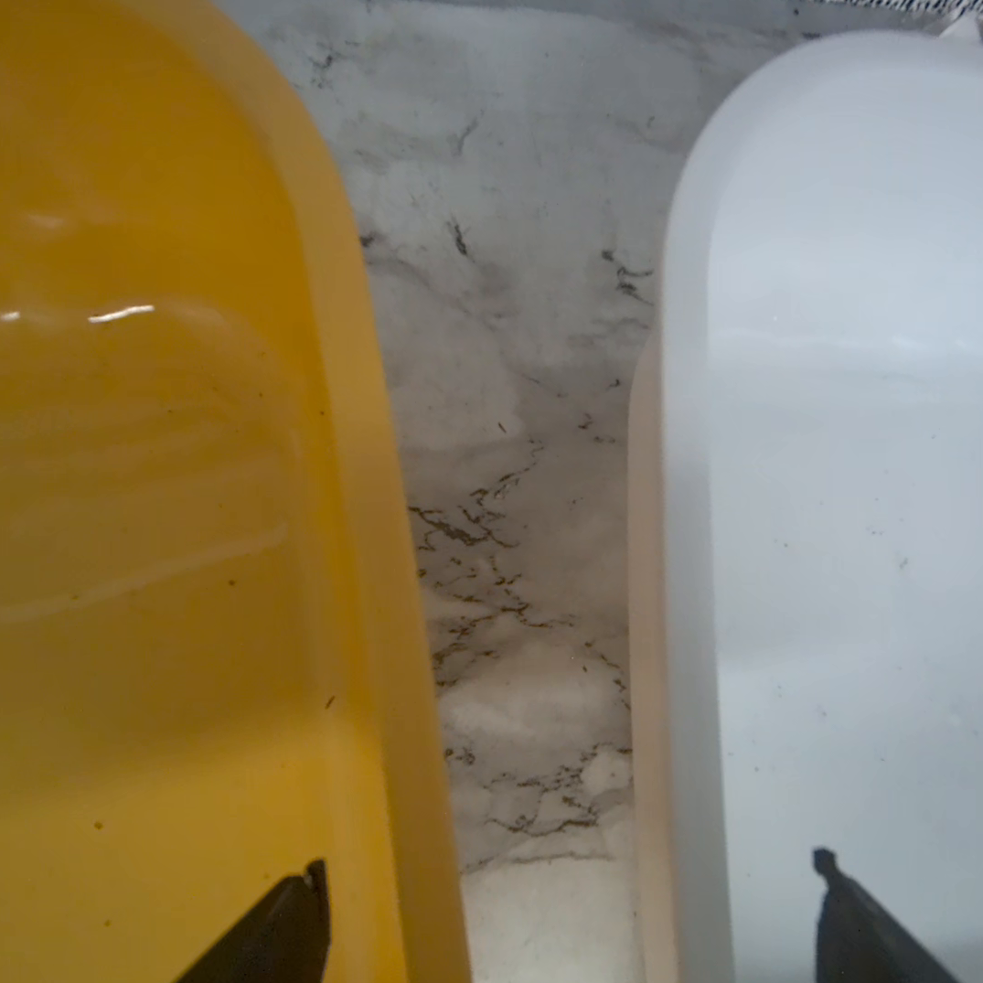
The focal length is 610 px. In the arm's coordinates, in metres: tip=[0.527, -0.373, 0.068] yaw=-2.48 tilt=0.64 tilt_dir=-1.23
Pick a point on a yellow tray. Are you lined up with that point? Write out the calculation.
Yellow tray: pixel (46, 688)
Where the gripper would land if lowered straight down: (507, 819)
Offset right in the image ≈ -0.098 m
Offset up in the image ≈ 0.029 m
Image right, in the arm's axes = (cos(yaw), sin(yaw)) = (cos(-2.48), sin(-2.48)) = (-0.789, -0.614)
Image up, in the arm's axes = (-sin(yaw), cos(yaw)) = (0.614, -0.789)
Move = offset right * image right + offset up * image up = -0.098 * (-0.789, -0.614) + 0.029 * (0.614, -0.789) = (0.095, 0.037) m
Target = tip + move = (0.527, -0.373) + (0.095, 0.037) = (0.622, -0.336) m
Distance to move = sqrt(0.095^2 + 0.037^2) = 0.102 m
Lined up (within 0.02 m)? 0.102 >= 0.02, so no
